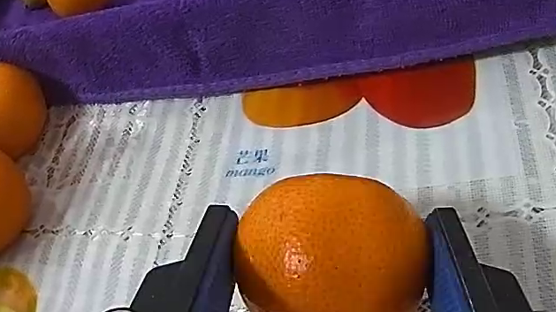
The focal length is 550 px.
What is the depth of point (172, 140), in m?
0.192
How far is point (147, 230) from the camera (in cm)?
16.5
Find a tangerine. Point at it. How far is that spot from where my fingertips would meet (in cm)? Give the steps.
Where the fingertips would meet: at (335, 234), depth ≈ 12.9 cm
Tangerine: at (331, 259), depth ≈ 9.9 cm
Forward = object depth - fingertip depth = 9.9 - 12.9 = -3.0 cm
Right of the fingertips ≈ -0.1 cm
Down from the fingertips ≈ -0.4 cm
Distance = √(forward² + right² + down²) = √((-3.0)² + (-0.1)² + (-0.4)²) = 3.0 cm
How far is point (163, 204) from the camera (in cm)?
17.2
